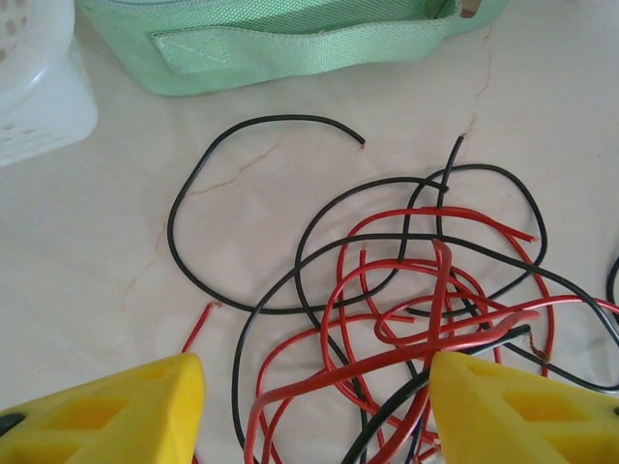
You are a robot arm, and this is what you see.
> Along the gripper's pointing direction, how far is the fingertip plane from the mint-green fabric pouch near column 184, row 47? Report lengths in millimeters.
126
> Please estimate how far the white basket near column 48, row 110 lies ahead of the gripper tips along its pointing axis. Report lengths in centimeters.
9.8
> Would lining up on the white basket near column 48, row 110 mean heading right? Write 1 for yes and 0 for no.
0
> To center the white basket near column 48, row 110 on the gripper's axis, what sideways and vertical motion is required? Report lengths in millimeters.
left 114, then up 49
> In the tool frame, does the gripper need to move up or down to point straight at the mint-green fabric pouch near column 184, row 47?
up
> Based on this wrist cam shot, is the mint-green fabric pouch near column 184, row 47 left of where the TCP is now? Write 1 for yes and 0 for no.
1
